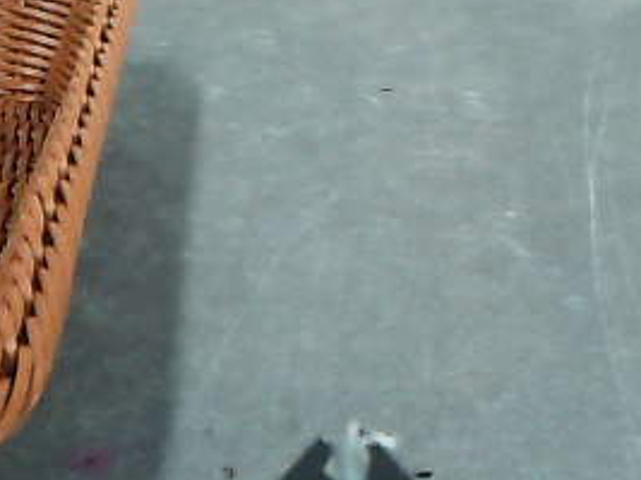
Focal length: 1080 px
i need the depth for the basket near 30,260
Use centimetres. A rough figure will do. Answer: ~26cm.
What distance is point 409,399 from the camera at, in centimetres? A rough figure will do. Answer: ~32cm.
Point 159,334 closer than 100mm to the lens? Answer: No.
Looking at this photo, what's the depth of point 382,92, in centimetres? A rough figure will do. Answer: ~49cm.
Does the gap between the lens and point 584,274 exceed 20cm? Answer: Yes.
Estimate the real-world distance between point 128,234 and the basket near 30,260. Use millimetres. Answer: ~127mm.
